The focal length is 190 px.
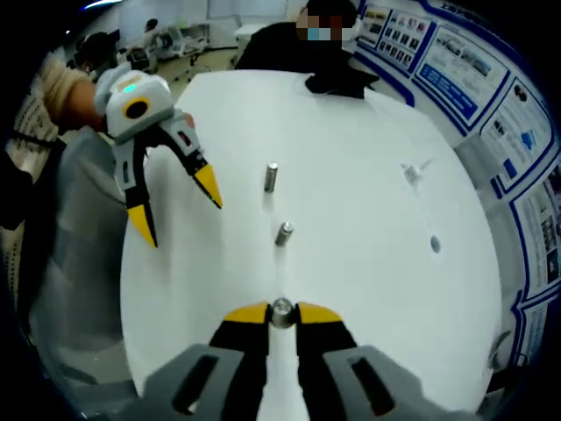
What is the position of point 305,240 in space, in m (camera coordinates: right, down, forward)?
(0.031, 0.034, 0.261)

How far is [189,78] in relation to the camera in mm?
1807

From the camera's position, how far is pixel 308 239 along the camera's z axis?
0.861ft

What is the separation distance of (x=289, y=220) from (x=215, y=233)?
0.109 m

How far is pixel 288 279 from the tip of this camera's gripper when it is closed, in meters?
0.110

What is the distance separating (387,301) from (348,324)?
0.078 m

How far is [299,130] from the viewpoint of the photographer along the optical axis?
0.370 meters

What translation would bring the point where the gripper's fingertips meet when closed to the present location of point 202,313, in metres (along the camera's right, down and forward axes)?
(-0.106, 0.060, 0.069)

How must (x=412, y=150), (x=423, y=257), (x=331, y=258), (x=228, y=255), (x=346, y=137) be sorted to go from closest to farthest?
1. (x=228, y=255)
2. (x=331, y=258)
3. (x=423, y=257)
4. (x=346, y=137)
5. (x=412, y=150)

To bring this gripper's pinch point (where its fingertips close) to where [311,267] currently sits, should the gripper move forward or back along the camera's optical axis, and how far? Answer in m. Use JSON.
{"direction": "forward", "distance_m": 0.119}

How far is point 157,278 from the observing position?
0.200 m

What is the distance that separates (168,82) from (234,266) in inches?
120.92

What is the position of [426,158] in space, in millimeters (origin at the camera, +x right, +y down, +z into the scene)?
(464, -190, 446)

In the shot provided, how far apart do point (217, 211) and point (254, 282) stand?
0.376 ft

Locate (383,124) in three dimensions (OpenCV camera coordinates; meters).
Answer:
(0.314, -0.289, 0.467)

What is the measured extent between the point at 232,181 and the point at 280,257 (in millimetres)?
143

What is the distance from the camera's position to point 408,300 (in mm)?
240

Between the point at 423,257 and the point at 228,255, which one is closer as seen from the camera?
the point at 228,255

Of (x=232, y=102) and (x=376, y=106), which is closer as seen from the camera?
(x=232, y=102)

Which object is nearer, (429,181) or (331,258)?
(331,258)

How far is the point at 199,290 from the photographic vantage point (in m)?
0.206

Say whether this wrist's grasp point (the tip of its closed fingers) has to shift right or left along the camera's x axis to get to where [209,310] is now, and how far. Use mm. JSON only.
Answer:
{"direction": "left", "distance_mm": 97}

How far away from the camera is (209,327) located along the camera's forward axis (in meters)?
0.188

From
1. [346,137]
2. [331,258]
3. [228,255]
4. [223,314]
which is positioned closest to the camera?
[223,314]

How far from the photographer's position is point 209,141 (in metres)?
0.318

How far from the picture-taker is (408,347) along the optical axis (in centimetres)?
20.1

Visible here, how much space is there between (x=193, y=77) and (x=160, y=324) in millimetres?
2914
